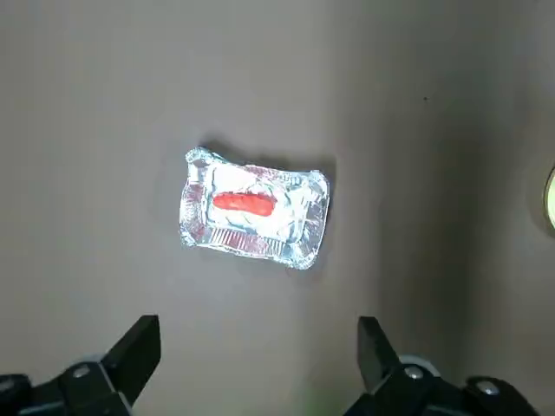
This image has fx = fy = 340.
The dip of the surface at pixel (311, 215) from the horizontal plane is 34°.
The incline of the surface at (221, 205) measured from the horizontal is 5°.
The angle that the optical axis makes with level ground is 78°.
